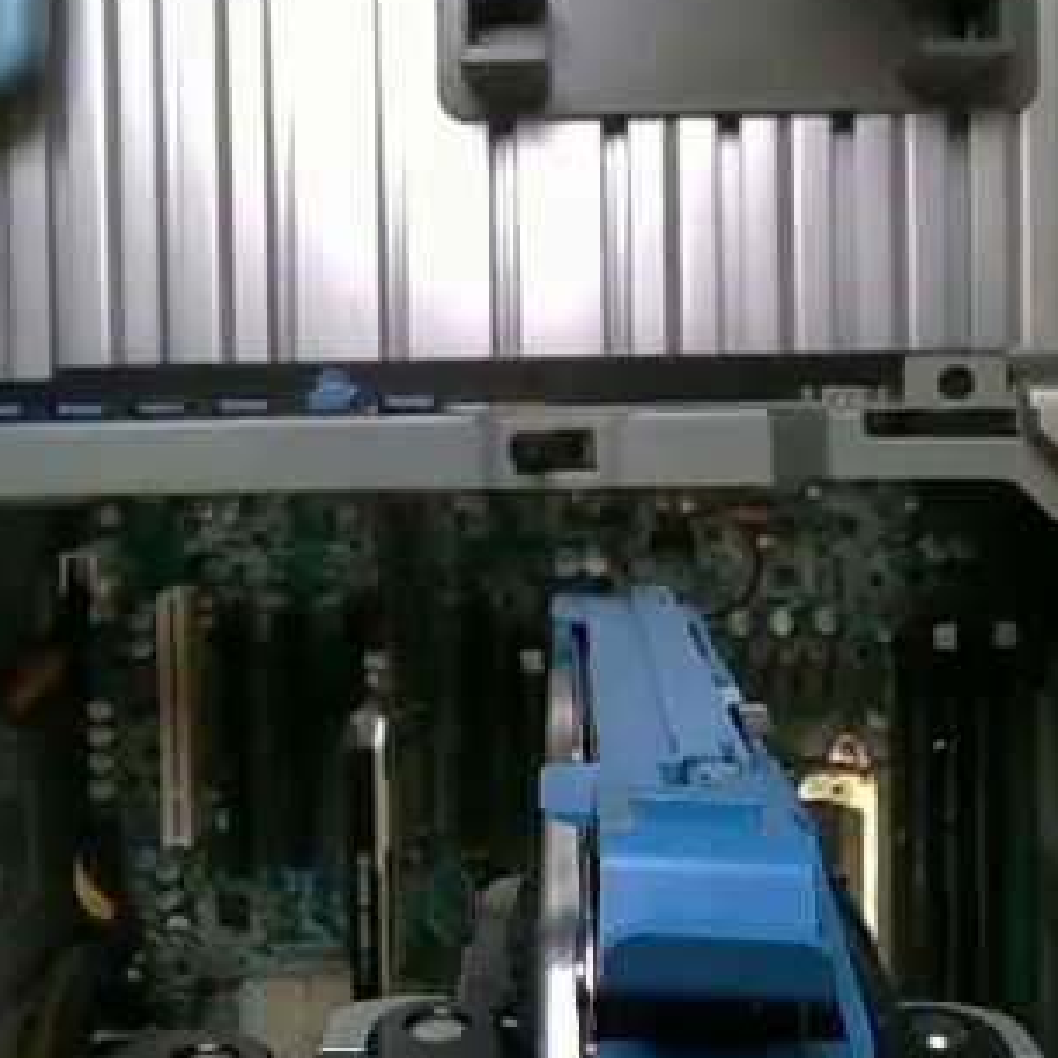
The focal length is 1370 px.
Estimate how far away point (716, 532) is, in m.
0.463
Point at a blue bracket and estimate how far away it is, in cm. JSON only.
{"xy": [719, 910], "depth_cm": 9.9}
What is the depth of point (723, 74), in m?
0.472
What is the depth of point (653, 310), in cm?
47.9
